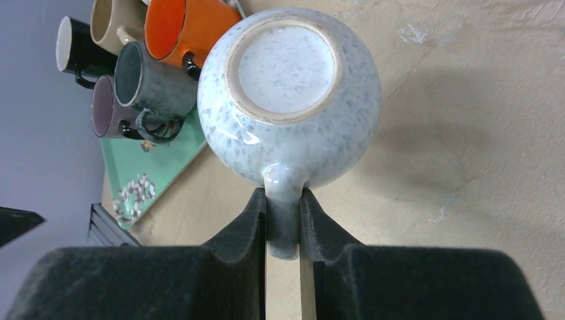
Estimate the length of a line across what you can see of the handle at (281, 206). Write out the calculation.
Actual size ≈ 4.1 cm
Edge pixels: (274, 256), (287, 165)
Size in the image = √((287 - 274)² + (256 - 165)²) = 92 px
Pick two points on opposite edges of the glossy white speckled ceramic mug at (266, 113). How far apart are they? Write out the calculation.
Actual size ≈ 8.1 cm
Edge pixels: (202, 71), (350, 167)
Size in the image = √((350 - 202)² + (167 - 71)²) = 176 px
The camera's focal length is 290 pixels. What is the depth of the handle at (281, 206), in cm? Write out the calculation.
Depth = focal length · actual size / size in the image = 290 · 4.1 / 92 = 12.9 cm
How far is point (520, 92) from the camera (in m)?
0.184
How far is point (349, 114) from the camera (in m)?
0.121
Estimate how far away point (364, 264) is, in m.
0.034
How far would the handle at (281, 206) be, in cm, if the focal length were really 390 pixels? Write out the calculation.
Depth = focal length · actual size / size in the image = 390 · 4.1 / 92 = 17.4 cm
